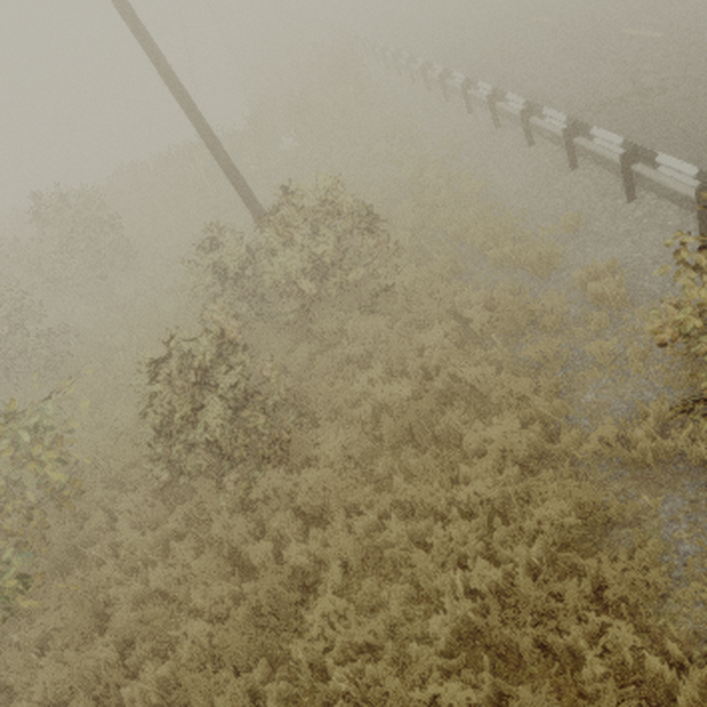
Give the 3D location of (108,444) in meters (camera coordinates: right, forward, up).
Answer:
(-4.29, 10.77, -1.59)

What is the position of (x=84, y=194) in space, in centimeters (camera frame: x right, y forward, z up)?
(-808, 1867, 474)

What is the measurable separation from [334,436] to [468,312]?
299 centimetres

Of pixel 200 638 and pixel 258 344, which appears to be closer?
pixel 200 638

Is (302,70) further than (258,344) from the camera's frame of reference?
Yes

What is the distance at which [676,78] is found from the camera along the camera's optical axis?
13.8 meters

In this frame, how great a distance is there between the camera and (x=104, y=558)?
908 centimetres

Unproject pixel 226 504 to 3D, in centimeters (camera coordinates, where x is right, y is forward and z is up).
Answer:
(-179, 873, -211)

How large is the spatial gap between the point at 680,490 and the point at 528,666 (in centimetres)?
232

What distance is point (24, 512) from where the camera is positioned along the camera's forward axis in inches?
305

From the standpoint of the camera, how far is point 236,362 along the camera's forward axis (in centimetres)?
900

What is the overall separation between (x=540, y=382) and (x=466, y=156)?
9343 mm

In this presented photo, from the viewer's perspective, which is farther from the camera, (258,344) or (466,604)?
(258,344)

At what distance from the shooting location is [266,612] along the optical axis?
6.78 meters

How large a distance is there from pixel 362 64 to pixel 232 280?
49.0 ft

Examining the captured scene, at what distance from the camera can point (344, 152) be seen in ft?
62.4

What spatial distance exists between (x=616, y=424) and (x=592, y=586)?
2.08m

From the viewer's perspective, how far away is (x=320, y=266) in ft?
37.8

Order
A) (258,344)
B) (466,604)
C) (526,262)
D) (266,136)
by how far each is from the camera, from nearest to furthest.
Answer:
(466,604)
(526,262)
(258,344)
(266,136)

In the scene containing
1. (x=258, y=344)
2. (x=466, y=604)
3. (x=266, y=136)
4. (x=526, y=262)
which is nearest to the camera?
(x=466, y=604)

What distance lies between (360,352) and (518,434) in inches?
144

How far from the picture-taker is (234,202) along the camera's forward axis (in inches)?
825
